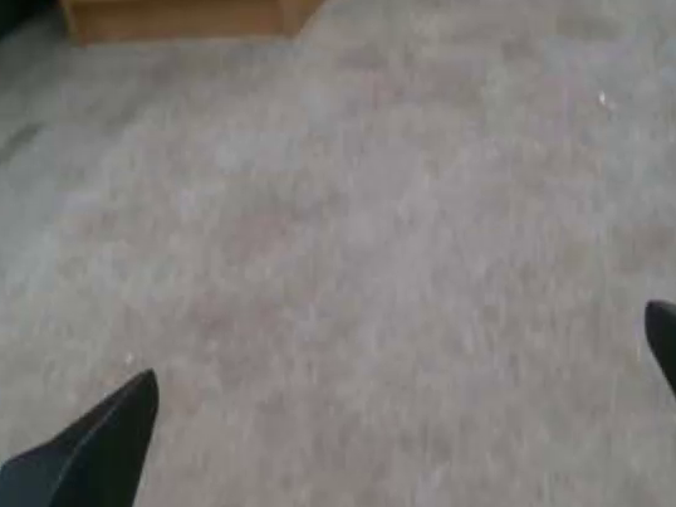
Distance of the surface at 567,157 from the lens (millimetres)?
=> It's roughly 530 mm from the lens.
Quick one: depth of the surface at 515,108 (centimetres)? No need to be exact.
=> Looks like 60 cm.
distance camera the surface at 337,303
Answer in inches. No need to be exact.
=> It's 18 in away.
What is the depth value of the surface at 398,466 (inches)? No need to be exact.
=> Around 14 in.
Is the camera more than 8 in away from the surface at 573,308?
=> Yes
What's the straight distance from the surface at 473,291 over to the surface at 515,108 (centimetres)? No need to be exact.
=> ~21 cm
